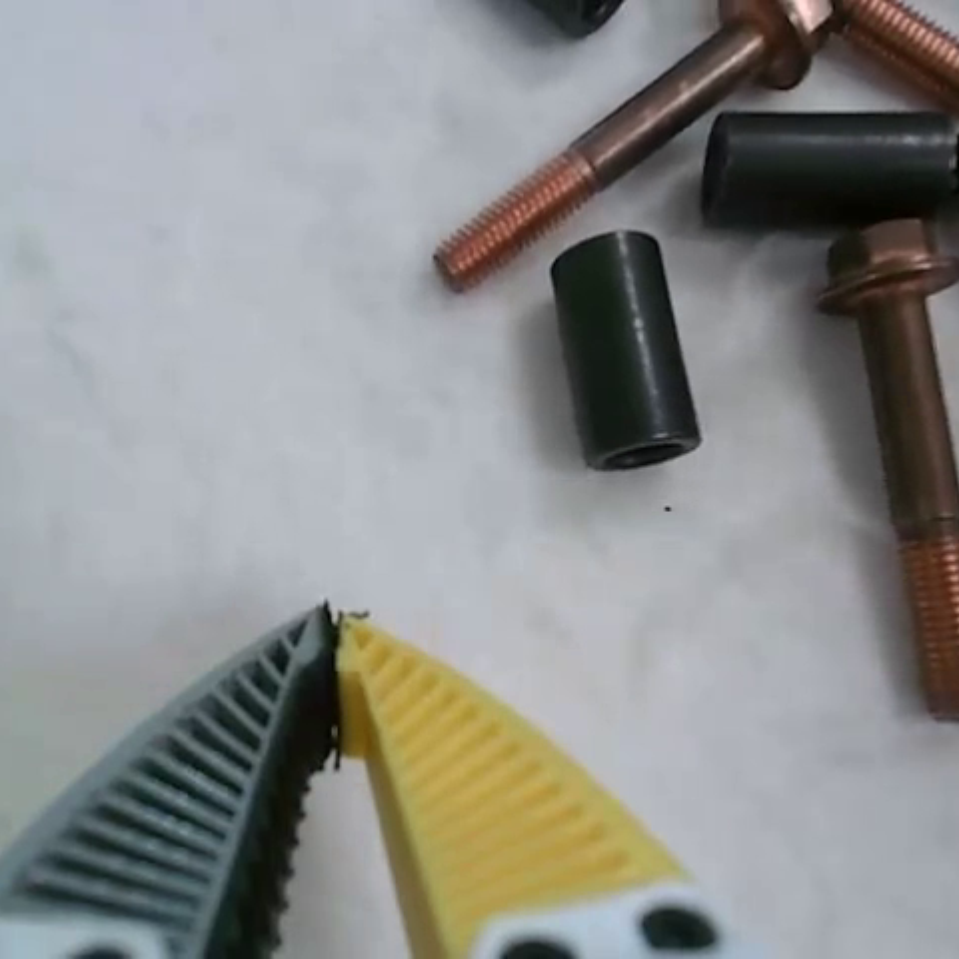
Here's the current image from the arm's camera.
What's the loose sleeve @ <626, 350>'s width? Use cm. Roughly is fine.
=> ~2 cm
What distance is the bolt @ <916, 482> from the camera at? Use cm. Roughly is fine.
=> ~14 cm
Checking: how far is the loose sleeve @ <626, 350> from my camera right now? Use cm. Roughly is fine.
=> ~14 cm
